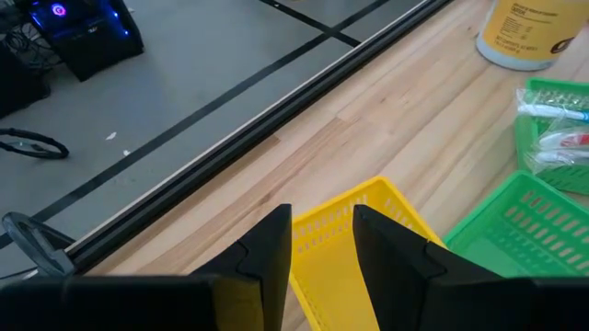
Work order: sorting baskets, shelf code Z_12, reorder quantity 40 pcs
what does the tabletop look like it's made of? Wood, or a wood-look laminate.
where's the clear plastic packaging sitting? It's in the green basket at the right edge.
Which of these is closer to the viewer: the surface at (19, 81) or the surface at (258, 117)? surface at (258, 117)
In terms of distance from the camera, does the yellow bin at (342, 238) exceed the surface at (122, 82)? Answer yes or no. No
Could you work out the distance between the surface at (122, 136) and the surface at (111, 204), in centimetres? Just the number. 41
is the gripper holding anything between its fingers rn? No, nothing gripped.
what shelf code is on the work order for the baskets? Z_12
